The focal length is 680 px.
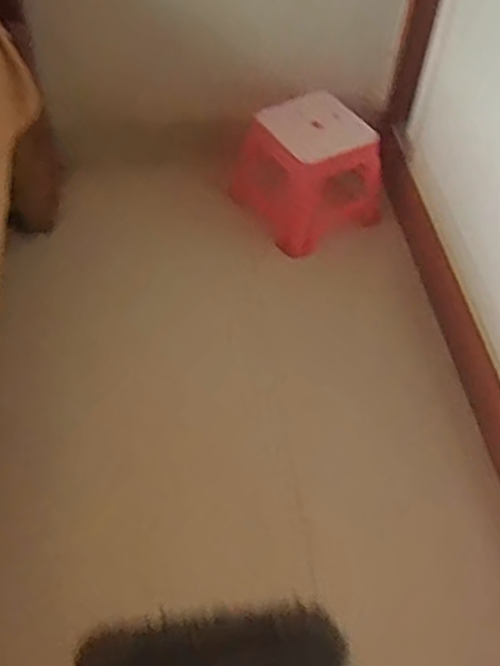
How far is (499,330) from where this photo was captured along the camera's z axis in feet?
4.44

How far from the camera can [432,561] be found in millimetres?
1550

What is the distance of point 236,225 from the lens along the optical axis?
6.410 ft

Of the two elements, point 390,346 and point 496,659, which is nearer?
point 496,659

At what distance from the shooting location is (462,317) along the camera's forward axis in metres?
1.54

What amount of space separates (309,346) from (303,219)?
33.9cm

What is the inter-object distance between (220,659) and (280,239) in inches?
43.45

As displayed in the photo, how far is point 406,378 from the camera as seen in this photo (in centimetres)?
167.2

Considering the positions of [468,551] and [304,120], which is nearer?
[468,551]

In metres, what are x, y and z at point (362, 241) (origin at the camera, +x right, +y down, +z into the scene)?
(0.298, -0.241, 1.813)

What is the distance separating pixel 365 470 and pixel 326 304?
1.472 feet

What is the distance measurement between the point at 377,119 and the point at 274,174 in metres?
0.40

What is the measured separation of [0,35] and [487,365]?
1216 mm

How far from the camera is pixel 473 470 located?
1568 millimetres

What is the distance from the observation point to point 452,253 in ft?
5.17

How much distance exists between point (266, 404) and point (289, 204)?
20.84 inches

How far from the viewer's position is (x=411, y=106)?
1.84m

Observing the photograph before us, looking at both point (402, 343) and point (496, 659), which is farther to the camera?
point (402, 343)

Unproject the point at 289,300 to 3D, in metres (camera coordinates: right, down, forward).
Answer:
(0.107, -0.089, 1.861)

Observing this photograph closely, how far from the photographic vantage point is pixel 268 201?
1840 mm

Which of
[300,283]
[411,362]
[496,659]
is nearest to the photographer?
[496,659]

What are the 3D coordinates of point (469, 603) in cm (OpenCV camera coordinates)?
(48.5, 59.7, 147.1)

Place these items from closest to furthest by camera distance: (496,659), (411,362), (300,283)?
1. (496,659)
2. (411,362)
3. (300,283)
